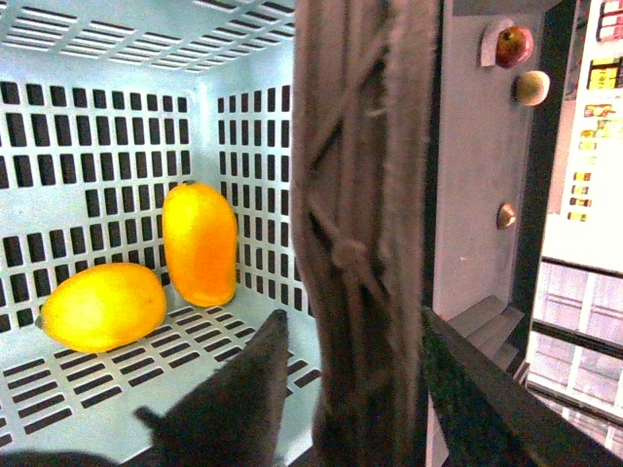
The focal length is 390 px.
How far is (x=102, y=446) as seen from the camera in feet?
0.732

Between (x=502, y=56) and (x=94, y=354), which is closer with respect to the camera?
(x=94, y=354)

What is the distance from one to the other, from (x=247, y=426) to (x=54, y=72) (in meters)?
0.279

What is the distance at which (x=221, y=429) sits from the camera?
75 millimetres

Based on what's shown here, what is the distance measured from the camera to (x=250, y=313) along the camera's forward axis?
1.183 feet

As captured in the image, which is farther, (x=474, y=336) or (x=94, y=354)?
(x=474, y=336)

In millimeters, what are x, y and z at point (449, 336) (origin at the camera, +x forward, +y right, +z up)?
(90, 32, -23)

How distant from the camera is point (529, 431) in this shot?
6.3 cm

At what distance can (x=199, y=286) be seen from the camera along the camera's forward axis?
33.2cm

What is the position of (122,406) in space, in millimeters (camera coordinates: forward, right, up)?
(251, -123, -109)

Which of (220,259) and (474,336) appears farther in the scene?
(474,336)

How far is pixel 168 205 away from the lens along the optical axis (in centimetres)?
31.6

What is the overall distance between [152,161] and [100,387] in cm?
17.5

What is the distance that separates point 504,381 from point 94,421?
25.1 centimetres

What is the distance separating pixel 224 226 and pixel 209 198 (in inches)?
1.04

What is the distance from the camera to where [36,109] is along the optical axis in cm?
25.5

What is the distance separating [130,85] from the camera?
0.295 m

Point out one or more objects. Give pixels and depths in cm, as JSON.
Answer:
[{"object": "mango", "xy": [200, 244], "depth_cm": 31.7}, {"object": "lemon", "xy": [102, 306], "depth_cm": 27.4}]
